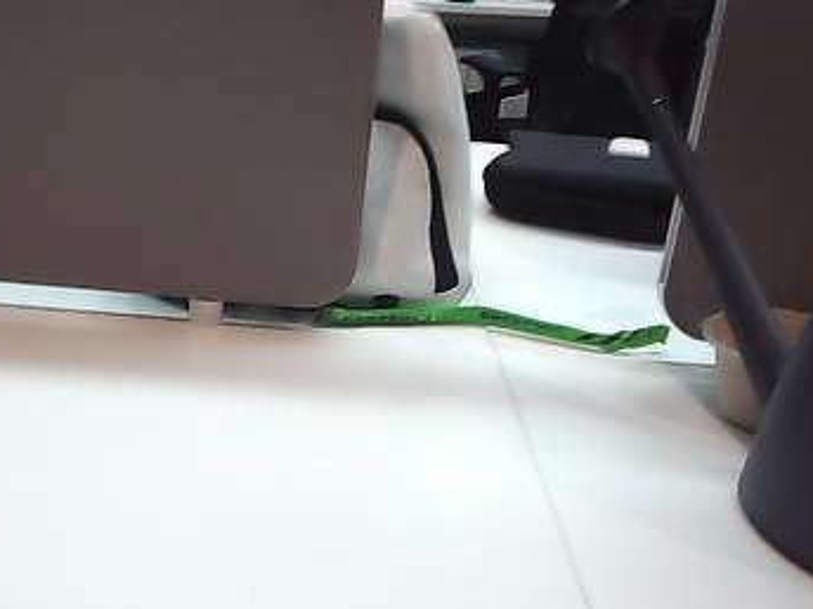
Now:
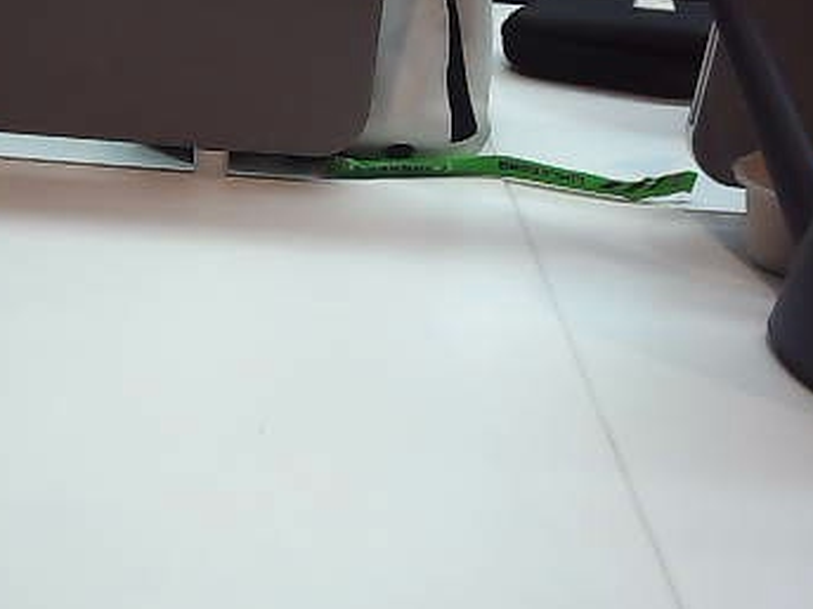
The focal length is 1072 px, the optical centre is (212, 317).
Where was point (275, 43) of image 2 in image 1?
[266, 204]
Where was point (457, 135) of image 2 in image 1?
[440, 286]
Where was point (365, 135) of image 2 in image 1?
[352, 287]
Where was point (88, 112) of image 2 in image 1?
[89, 264]
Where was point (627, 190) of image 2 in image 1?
[604, 341]
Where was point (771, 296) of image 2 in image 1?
[741, 453]
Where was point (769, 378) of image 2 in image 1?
[738, 540]
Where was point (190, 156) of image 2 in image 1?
[186, 306]
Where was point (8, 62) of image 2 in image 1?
[14, 218]
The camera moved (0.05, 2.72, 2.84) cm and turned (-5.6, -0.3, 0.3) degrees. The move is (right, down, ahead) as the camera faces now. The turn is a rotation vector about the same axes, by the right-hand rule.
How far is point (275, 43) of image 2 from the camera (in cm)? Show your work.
Match in image 1: (266, 204)
Lens distortion: small
With the camera's turn undone = (266, 204) rotated by (5.6, 0.3, -0.3) degrees = (272, 96)
Disparity in y = 96 − 43 = 53 px
Pixels from centre = 96 − 317 = -221 px
Depth = (focal length × move down − pixels from centre × move ahead) ÷ disparity = (1072 × 2.72 − (-221) × 2.84) ÷ 53 = (2915.84 − (-627.64)) ÷ 53 = 3543.48 ÷ 53 = 66.9 cm
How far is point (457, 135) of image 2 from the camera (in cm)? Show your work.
Match in image 1: (440, 286)
Lens distortion: small
With the camera's turn undone = (440, 286) rotated by (5.6, 0.3, -0.3) degrees = (447, 179)
Disparity in y = 179 − 135 = 44 px
Pixels from centre = 179 − 317 = -138 px
Depth = (focal length × move down − pixels from centre × move ahead) ÷ disparity = (1072 × 2.72 − (-138) × 2.84) ÷ 44 = (2915.84 − (-391.92)) ÷ 44 = 3307.76 ÷ 44 = 75.2 cm
